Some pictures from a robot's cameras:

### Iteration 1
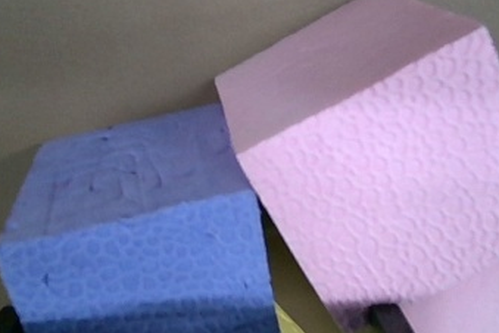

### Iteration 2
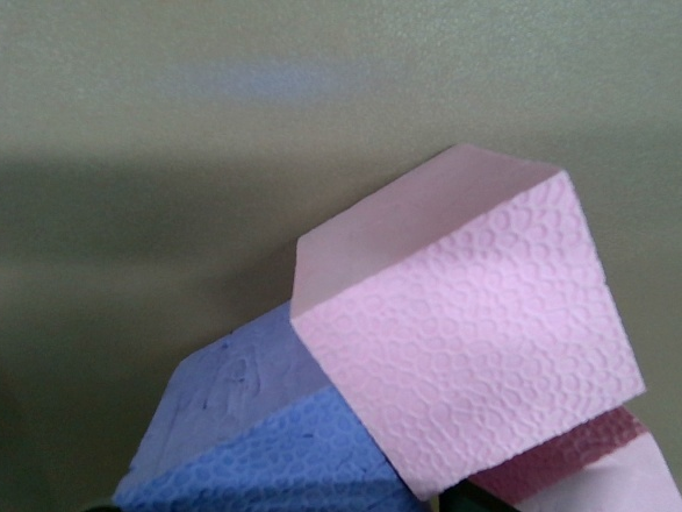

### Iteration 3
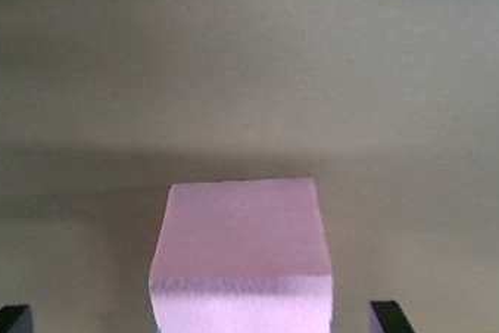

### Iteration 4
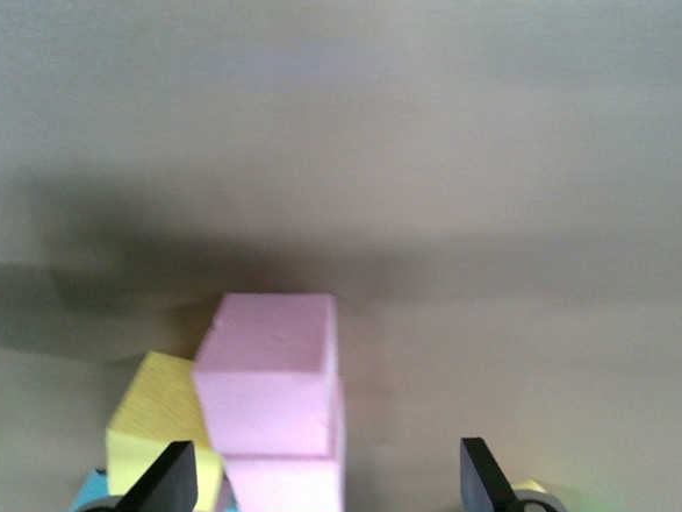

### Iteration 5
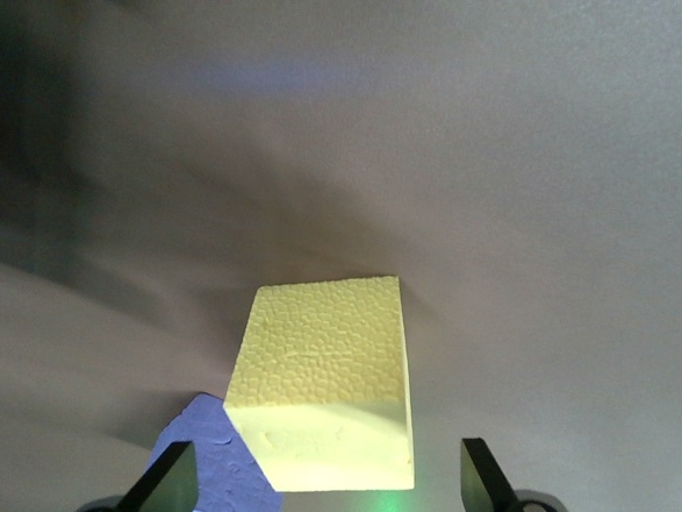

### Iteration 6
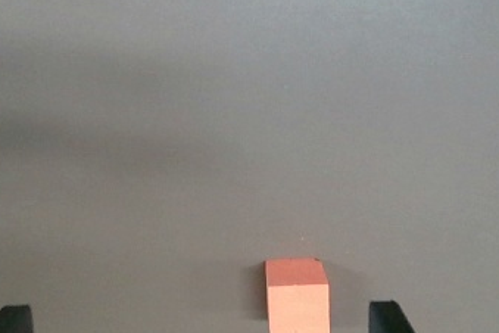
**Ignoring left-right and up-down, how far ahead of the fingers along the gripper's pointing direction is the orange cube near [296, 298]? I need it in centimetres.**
37.7

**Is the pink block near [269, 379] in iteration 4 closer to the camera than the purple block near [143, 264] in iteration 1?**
no

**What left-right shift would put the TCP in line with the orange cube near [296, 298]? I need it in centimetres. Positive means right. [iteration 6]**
6.9

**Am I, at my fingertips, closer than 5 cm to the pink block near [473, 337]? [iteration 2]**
no

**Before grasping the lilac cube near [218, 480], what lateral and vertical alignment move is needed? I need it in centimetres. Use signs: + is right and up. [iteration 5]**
[-5.7, -4.1]

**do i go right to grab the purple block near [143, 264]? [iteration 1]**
no

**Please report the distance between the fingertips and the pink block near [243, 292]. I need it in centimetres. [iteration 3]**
1.7

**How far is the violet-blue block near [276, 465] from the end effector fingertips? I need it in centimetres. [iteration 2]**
6.3

